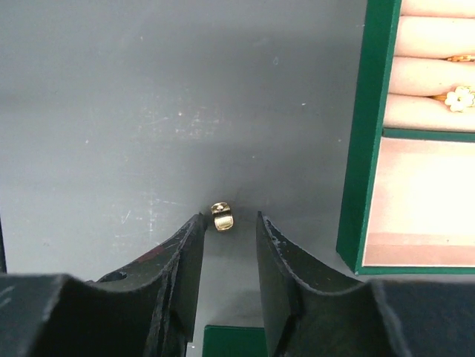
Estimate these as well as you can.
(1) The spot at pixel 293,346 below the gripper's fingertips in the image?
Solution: Yes.
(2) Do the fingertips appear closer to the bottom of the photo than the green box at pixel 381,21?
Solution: Yes.
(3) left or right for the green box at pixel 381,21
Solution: Right.
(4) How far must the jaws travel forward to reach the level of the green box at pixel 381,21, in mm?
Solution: About 44 millimeters.
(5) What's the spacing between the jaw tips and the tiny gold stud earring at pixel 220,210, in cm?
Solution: About 0.7 centimeters.
